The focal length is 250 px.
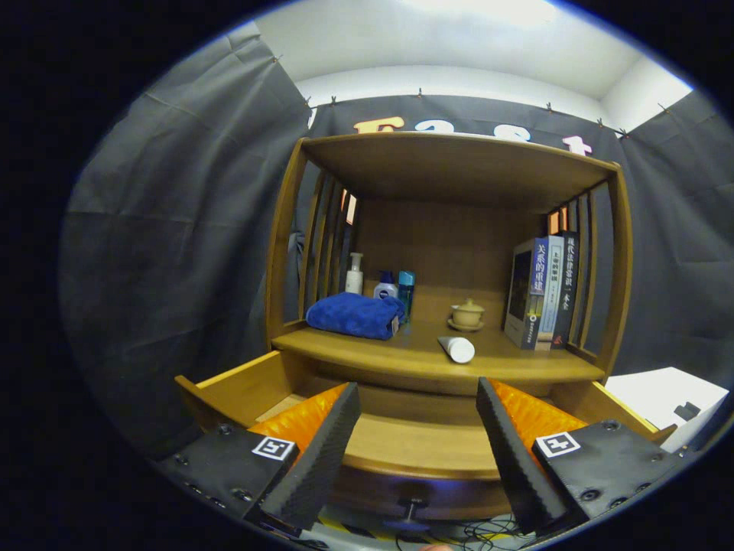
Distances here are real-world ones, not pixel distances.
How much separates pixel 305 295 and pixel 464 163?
1.373 ft

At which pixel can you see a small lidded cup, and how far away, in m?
[468,313], 0.543 m

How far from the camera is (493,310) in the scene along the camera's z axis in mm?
613

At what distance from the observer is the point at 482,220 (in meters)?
0.624

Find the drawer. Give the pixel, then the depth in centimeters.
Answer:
(413, 444), 26.3 centimeters

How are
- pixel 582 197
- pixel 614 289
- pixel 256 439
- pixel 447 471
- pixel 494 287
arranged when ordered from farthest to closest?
pixel 494 287 > pixel 582 197 > pixel 614 289 > pixel 447 471 > pixel 256 439

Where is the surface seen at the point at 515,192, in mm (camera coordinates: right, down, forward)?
(321, -222, 461)

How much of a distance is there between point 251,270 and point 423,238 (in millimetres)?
755

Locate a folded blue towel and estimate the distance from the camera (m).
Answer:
(355,314), 0.461 m

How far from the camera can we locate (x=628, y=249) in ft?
0.706

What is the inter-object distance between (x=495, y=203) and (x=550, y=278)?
29.0 cm

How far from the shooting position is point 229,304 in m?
0.921

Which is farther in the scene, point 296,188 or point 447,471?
point 296,188

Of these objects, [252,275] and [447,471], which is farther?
[252,275]

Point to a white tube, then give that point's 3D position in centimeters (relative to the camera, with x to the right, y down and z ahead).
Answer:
[456, 349], at (12.7, 12.3, 33.1)

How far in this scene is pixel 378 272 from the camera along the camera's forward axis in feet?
2.361

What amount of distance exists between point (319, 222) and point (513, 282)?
48.0 cm

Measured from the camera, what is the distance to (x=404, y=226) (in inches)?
27.43

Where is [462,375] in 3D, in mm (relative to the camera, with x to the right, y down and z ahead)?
(123, 156, 295)

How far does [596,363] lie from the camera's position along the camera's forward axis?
0.823 feet

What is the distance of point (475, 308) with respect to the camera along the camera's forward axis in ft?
1.804
